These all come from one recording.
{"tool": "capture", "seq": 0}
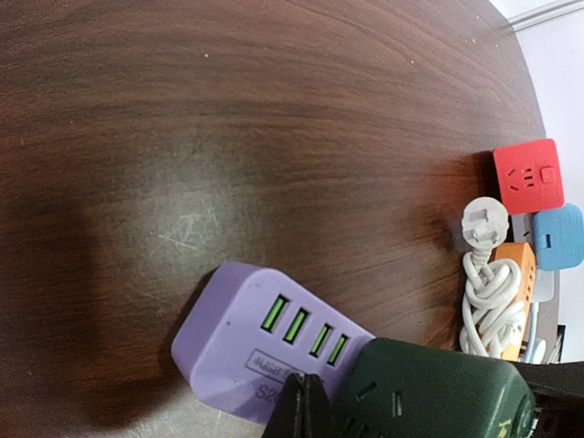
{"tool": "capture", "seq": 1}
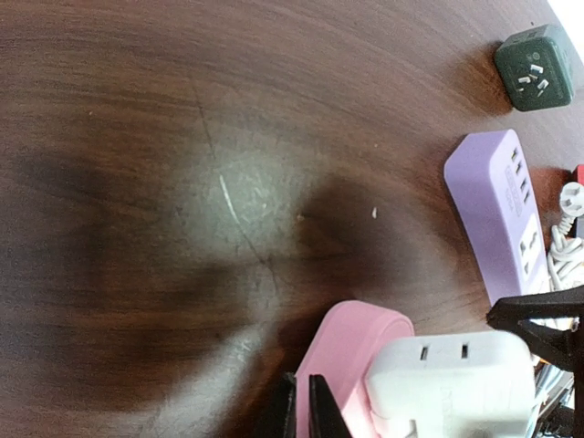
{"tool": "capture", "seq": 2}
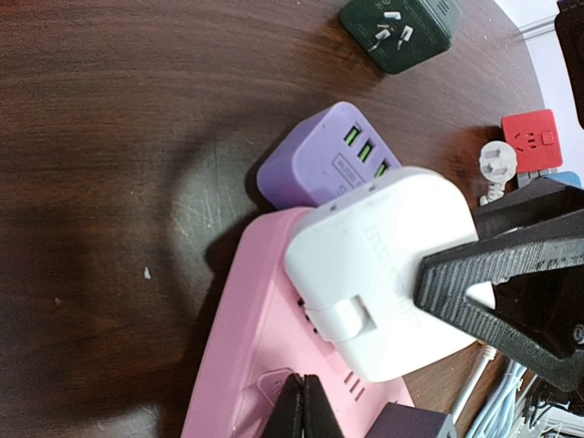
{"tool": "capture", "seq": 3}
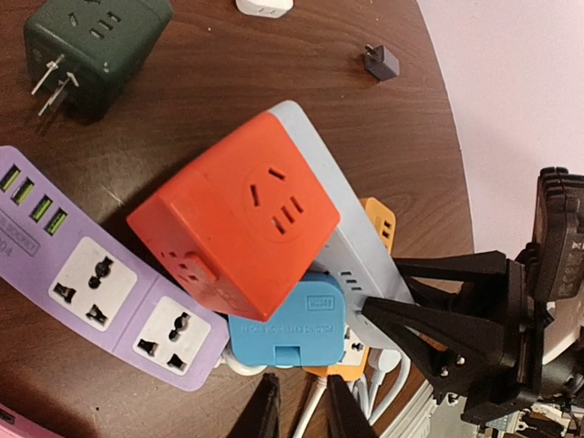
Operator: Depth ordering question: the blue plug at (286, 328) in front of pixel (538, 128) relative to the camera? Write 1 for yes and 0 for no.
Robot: 1
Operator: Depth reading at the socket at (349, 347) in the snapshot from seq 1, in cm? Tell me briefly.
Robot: Close to 10.7 cm.
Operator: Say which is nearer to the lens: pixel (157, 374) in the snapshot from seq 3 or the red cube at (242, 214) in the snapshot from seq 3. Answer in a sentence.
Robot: The red cube at (242, 214) in the snapshot from seq 3 is closest.
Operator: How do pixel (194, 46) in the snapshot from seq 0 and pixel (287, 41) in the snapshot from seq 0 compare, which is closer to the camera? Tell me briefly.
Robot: pixel (194, 46) in the snapshot from seq 0
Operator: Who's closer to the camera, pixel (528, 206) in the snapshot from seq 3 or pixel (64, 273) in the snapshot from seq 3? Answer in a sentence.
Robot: It looks like pixel (64, 273) in the snapshot from seq 3 is nearer.
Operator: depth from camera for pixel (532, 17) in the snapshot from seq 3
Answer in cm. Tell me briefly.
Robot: Depth: 37.4 cm.
